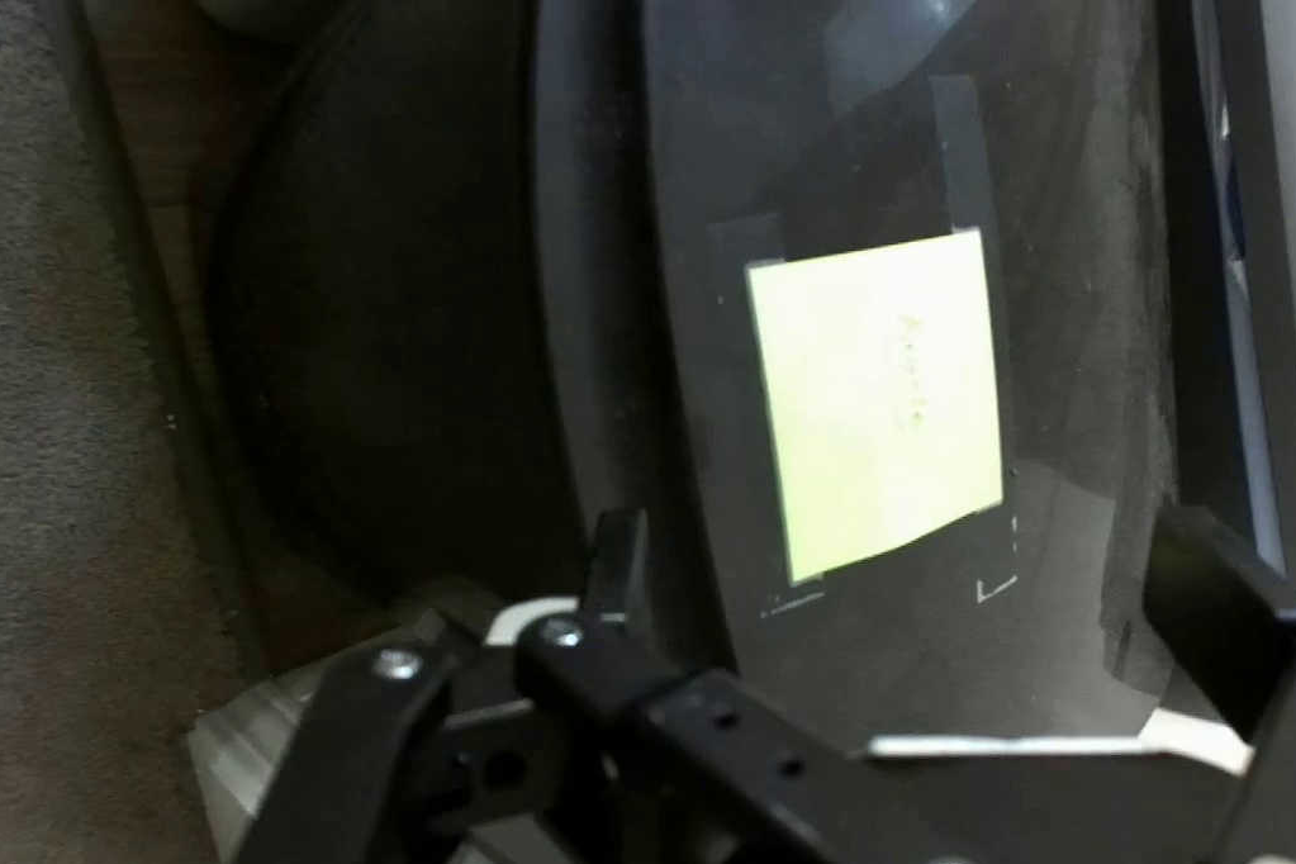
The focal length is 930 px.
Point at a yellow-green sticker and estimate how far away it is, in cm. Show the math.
Location: (869, 314)
Endpoints: (863, 251), (904, 544)
Size in the image = sqrt((904 - 863)^2 + (544 - 251)^2) = 296 px
Real size: about 7.5 cm
Distance from the camera = focal length * real size / size in the image = 930 * 7.5 / 296 = 23.6 cm
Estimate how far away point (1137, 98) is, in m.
0.323
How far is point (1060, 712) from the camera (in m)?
0.309
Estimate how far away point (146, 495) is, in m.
0.635
